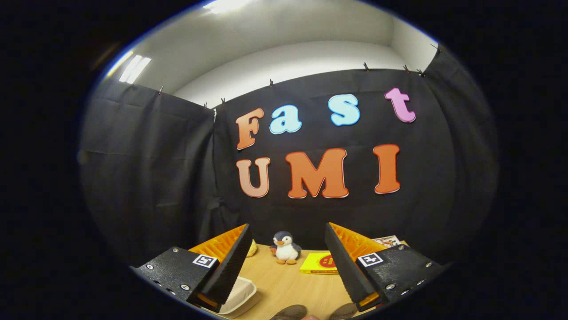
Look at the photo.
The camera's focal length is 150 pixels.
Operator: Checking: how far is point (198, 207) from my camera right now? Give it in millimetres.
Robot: 987 mm
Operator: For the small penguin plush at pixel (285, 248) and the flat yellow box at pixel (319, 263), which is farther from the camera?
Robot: the small penguin plush
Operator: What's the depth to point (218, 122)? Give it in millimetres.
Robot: 1259 mm
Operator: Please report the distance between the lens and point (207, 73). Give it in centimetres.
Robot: 169.4 cm
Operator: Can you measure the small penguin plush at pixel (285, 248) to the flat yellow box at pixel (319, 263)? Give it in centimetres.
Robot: 19.5 cm
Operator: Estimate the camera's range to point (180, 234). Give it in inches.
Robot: 29.1 in
